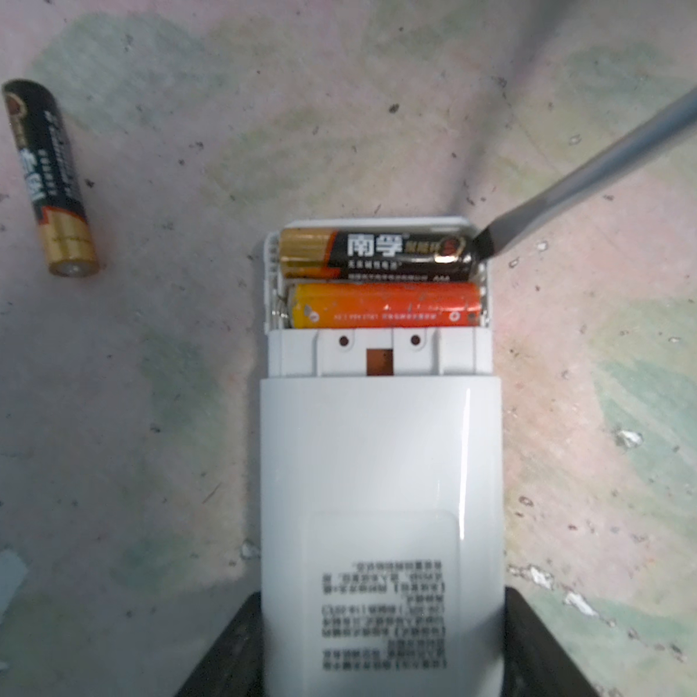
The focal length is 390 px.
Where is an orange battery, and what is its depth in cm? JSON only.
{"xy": [327, 306], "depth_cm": 8.6}
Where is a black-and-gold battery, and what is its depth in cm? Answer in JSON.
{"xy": [29, 103], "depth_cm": 9.2}
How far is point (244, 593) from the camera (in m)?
0.10
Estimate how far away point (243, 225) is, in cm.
10.1
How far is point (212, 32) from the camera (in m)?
0.10
